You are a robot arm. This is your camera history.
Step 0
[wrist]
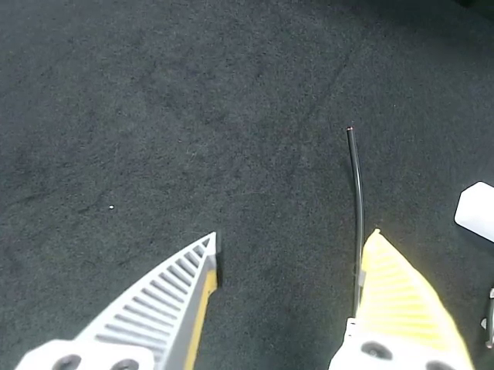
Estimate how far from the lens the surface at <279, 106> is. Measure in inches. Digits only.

10.4

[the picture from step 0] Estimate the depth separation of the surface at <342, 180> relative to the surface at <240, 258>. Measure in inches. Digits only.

1.3

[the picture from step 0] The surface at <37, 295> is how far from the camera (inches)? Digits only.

7.4

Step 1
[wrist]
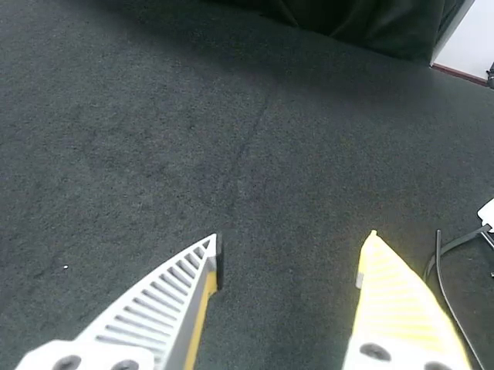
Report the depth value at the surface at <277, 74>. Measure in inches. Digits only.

13.6

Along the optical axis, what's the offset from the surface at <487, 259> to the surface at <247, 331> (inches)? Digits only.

-2.0

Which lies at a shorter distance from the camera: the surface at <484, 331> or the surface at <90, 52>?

surface at <484, 331>

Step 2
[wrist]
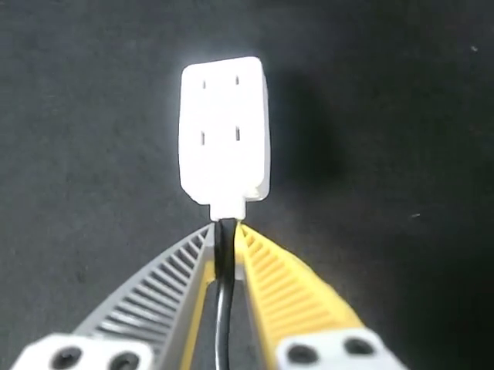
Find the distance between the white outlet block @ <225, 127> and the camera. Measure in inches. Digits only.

4.7

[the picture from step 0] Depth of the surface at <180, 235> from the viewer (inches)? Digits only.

8.4

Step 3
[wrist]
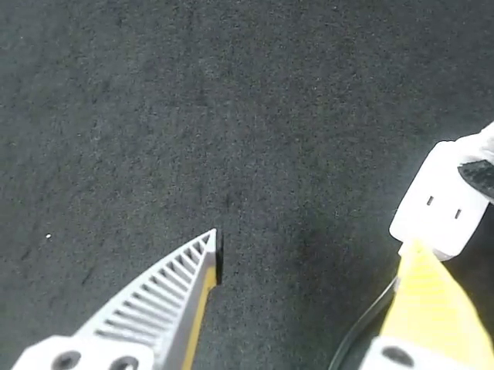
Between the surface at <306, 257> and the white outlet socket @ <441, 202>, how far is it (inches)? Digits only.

2.6

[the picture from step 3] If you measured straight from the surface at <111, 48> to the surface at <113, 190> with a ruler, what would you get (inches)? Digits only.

4.0

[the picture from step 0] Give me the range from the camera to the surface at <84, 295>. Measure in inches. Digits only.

7.6

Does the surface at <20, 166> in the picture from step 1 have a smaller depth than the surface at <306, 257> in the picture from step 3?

Nope.

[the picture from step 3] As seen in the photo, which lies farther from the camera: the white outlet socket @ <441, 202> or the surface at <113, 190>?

surface at <113, 190>

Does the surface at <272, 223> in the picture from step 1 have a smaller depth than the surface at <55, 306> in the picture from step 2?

Nope.

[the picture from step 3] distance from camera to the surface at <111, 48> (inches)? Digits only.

9.3

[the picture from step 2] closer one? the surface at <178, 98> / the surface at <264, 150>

surface at <264, 150>

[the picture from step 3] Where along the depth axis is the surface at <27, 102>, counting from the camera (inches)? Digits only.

9.2

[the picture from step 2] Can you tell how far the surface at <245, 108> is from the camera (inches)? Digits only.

4.7

